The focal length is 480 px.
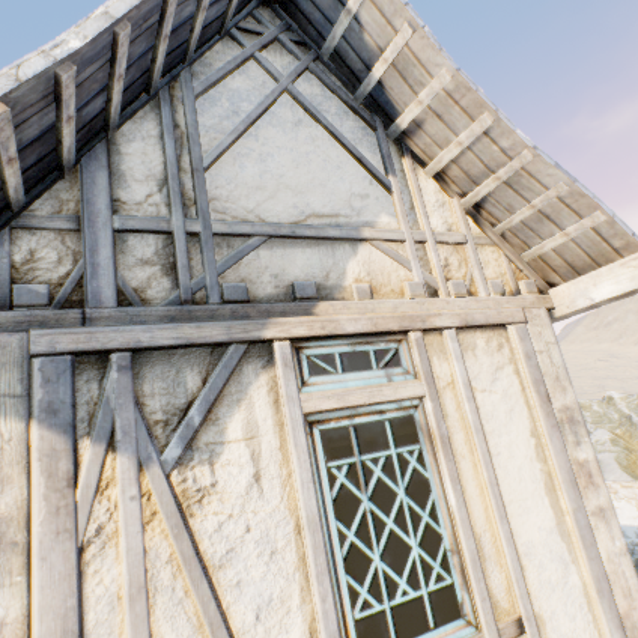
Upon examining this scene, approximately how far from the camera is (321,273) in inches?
130

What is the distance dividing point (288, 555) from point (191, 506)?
1.87 ft

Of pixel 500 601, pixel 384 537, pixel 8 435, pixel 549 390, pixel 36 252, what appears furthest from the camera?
pixel 549 390

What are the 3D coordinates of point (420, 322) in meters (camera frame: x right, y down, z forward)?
(0.70, 0.02, 3.35)

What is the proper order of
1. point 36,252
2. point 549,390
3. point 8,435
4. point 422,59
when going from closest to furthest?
1. point 8,435
2. point 36,252
3. point 422,59
4. point 549,390

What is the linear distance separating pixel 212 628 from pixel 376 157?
11.0 feet

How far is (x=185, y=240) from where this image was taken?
289cm

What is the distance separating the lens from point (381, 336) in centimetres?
323

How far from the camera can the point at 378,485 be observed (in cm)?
288

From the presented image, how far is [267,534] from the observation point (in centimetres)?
251

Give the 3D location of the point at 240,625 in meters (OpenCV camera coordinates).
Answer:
(-0.38, 1.44, 2.33)

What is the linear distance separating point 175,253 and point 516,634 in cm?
303

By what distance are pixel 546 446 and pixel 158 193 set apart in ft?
10.5

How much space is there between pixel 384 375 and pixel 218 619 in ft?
5.28

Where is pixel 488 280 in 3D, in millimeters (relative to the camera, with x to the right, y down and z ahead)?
(1375, -323, 3962)

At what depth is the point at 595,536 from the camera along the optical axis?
352 cm

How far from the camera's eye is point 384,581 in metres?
2.72

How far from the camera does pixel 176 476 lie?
2.40 m

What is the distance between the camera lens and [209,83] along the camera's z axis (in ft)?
10.9

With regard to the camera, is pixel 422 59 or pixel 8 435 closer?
pixel 8 435

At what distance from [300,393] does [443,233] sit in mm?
1924

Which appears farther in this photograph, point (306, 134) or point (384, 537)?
point (306, 134)
